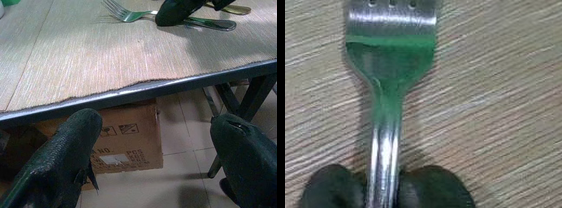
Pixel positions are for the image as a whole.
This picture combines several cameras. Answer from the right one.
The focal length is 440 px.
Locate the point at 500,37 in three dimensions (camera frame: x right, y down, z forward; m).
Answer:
(0.021, -0.018, 0.128)

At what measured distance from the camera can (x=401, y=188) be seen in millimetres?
98

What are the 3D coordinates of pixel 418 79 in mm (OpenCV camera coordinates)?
(-1, -6, 112)

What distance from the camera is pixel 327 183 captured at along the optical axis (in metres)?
0.091

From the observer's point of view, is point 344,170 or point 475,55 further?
point 475,55

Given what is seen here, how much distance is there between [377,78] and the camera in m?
0.109

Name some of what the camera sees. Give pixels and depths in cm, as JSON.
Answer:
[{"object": "fork", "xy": [390, 27], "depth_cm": 12.1}]

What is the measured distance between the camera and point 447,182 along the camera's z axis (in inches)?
3.83

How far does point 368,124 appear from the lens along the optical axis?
0.108 metres

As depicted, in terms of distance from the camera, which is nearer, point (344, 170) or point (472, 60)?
point (344, 170)

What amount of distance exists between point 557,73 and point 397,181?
0.054 metres

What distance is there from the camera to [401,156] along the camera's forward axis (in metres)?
0.106

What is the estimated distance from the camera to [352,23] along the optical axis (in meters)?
0.119

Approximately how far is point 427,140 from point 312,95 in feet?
0.102

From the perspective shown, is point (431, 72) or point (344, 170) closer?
point (344, 170)

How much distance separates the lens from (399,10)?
12.4 centimetres

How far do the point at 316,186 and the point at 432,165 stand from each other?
0.093ft
